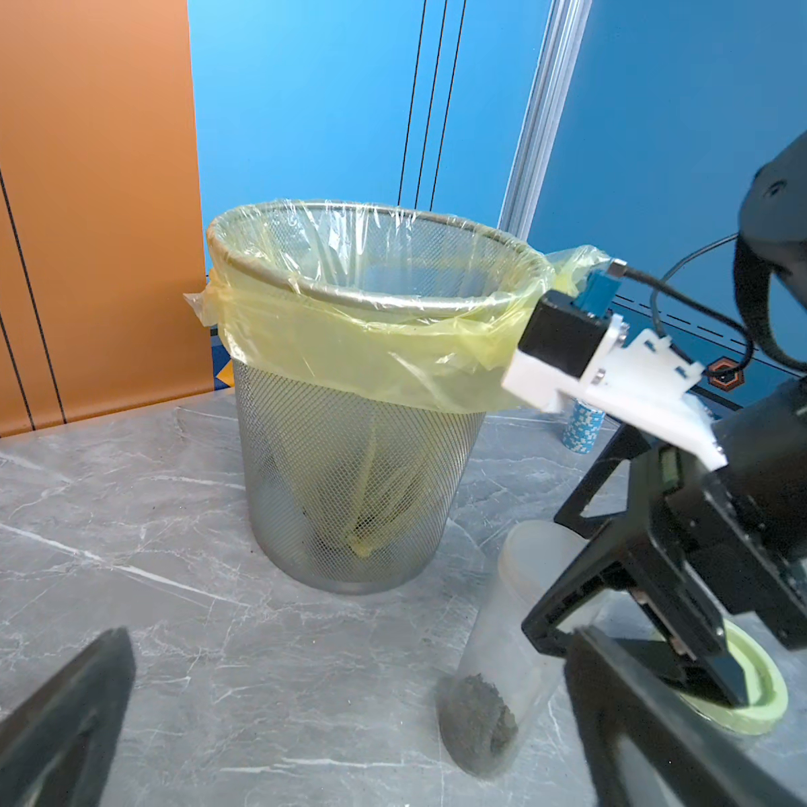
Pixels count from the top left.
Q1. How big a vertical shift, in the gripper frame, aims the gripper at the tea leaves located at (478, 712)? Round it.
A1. down 21 cm

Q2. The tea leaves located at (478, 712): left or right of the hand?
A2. right

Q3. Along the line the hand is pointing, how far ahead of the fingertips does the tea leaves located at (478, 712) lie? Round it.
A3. 11 cm

